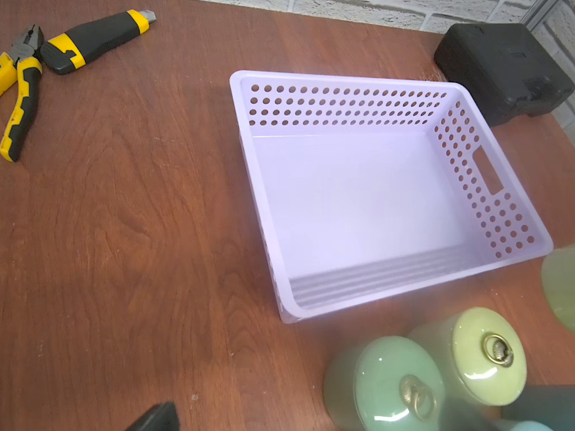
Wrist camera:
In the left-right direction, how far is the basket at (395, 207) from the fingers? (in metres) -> 0.115 m right.
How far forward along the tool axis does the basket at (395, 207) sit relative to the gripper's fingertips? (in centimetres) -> 31.2 cm.
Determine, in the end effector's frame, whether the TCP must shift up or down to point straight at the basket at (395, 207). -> Down.
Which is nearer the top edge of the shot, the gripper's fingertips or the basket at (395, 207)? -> The basket at (395, 207).
